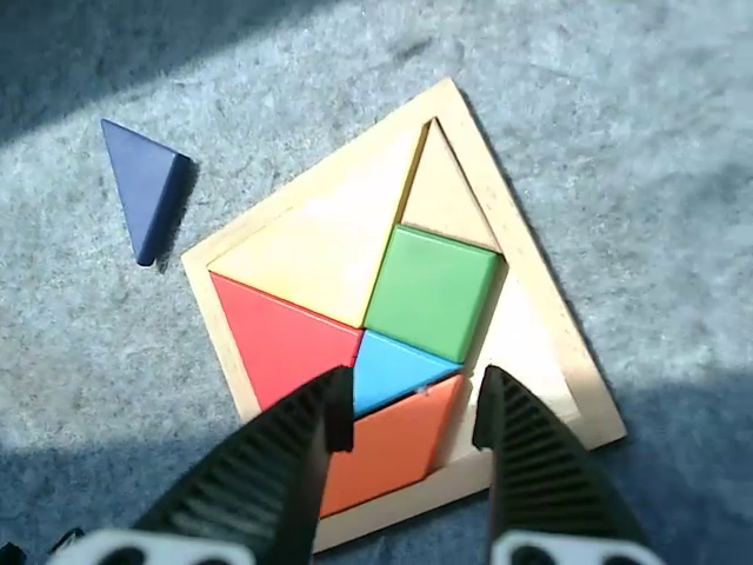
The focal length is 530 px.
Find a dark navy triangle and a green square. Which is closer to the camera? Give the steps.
Dark navy triangle: pixel (144, 183), depth: about 21.6 cm
Green square: pixel (430, 292), depth: about 17.0 cm
Compare the depths: 17.0 < 21.6
Closer: green square
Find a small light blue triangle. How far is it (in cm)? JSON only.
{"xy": [394, 370], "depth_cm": 17.4}
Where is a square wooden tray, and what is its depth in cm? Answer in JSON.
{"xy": [522, 347], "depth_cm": 16.4}
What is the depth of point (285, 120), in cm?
20.3
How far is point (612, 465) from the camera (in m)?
0.159
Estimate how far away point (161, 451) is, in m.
0.221
